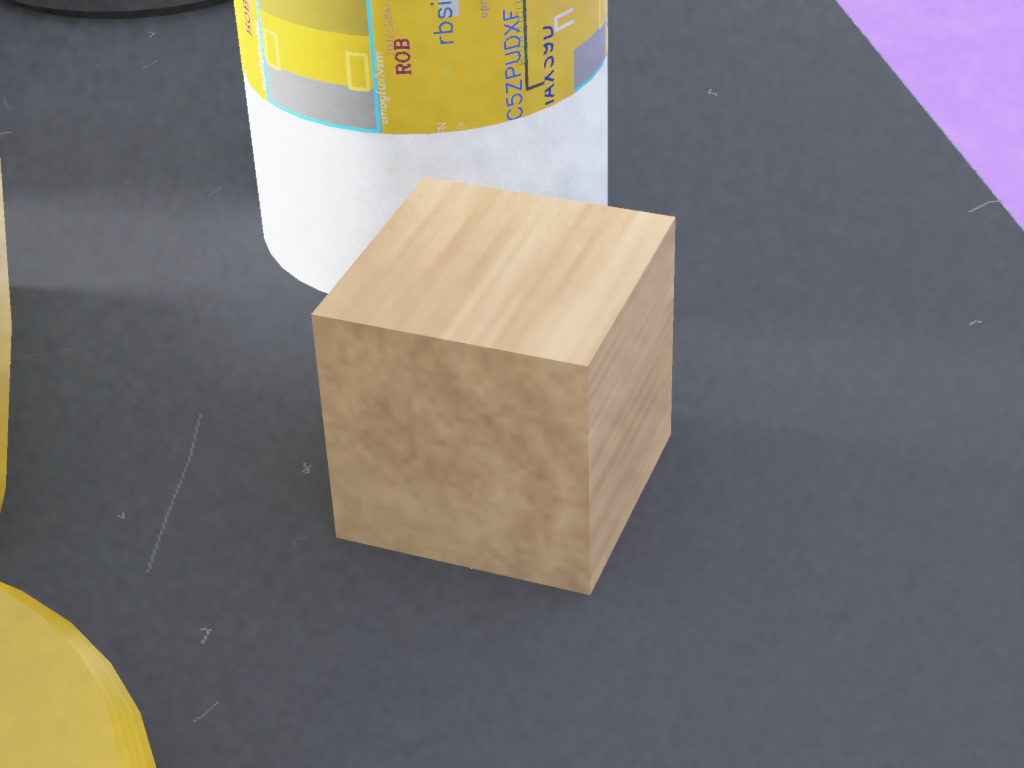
* **further back: the surface at <257, 49> or the cube @ <499, 380>:** The surface at <257, 49>
* **the surface at <946, 334> depth:** 37 centimeters
* **the surface at <472, 14>-the surface at <597, 306> closer to camera:** The surface at <597, 306>
* **the surface at <520, 465> z distance from camera:** 30 centimeters
